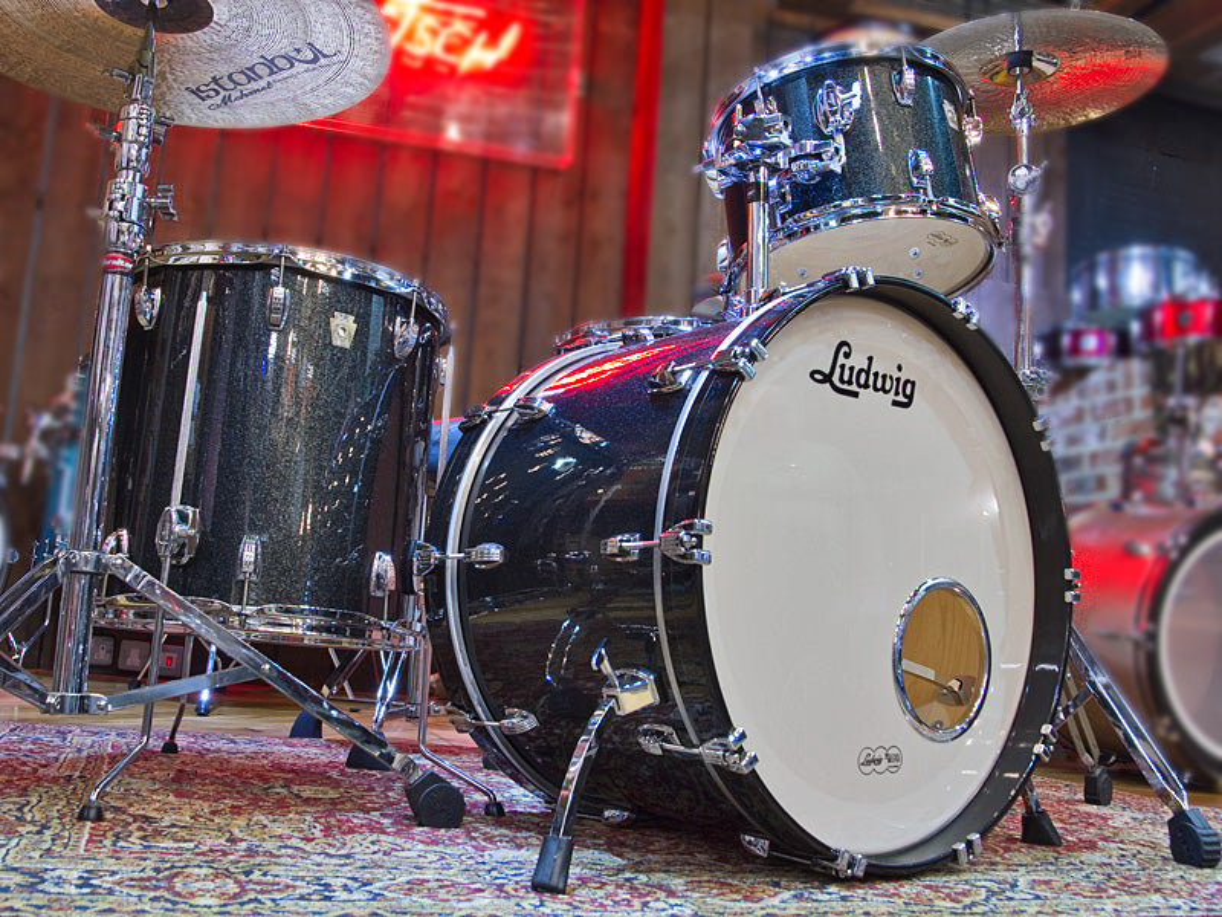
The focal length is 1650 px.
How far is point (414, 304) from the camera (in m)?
2.047
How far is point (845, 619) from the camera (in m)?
1.685
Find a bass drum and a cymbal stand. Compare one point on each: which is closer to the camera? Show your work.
Bass drum: at (770, 575), depth ~ 163.6 cm
Cymbal stand: at (1022, 220), depth ~ 212.5 cm
Comparison: 163.6 < 212.5
Answer: bass drum
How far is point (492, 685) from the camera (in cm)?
181.0
